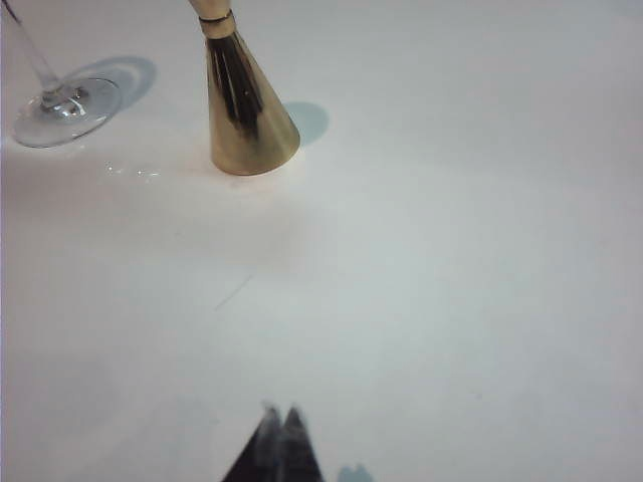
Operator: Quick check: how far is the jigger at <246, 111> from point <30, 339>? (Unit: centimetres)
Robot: 14 cm
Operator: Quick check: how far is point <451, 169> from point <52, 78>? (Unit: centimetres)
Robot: 26 cm
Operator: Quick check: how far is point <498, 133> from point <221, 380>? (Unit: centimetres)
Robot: 19 cm
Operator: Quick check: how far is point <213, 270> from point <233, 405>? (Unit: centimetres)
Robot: 7 cm
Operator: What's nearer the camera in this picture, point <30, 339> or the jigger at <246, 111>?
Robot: point <30, 339>
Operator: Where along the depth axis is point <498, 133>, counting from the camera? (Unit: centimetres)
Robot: 25 cm
